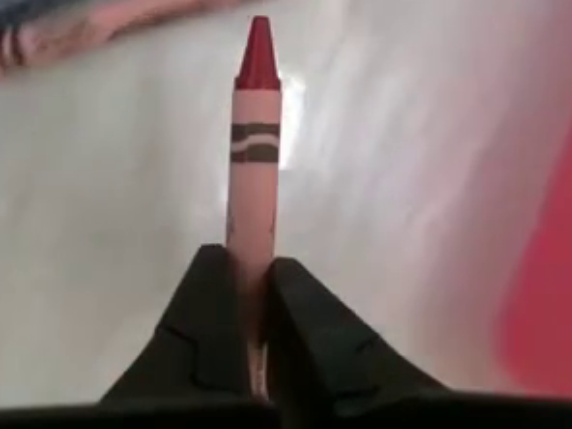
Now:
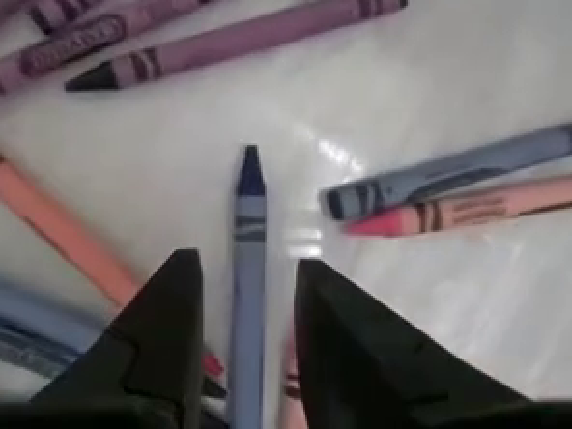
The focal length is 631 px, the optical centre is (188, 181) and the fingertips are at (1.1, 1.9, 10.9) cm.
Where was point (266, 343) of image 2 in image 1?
out of view
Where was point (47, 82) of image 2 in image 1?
out of view
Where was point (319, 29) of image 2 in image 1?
out of view
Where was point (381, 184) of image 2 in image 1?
out of view
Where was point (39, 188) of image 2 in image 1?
out of view
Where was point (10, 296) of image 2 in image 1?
out of view
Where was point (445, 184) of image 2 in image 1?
[21, 8]
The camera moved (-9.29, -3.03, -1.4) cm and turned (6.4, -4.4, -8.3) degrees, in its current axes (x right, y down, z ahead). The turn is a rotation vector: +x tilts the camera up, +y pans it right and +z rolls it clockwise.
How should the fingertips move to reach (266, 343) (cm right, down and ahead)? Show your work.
Same point in image 1: out of view, so can't triangulate
Depth by eye ≈ 16.9 cm
Right of the camera = (x - centre x) · depth / focal length = (266 - 188) · 16.9 / 631 = 2.1 cm
Down from the camera = (y - centre y) · depth / focal length = (343 - 181) · 16.9 / 631 = 4.3 cm
From the fingertips = (right, down, depth) - fingertips = (2.1, 4.3, 16.9) - (1.1, 1.9, 10.9) = (1.0, 2.4, 6.0) cm
Between the fingers? no
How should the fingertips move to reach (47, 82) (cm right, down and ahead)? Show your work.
Same point in image 1: out of view, so can't triangulate
Depth by eye ≈ 16.6 cm
Right of the camera = (x - centre x) · depth / focal length = (47 - 188) · 16.6 / 631 = -3.7 cm
Down from the camera = (y - centre y) · depth / focal length = (82 - 181) · 16.6 / 631 = -2.6 cm
From the fingertips = (right, down, depth) - fingertips = (-3.7, -2.6, 16.6) - (1.1, 1.9, 10.9) = (-4.8, -4.5, 5.7) cm
Between the fingers? no
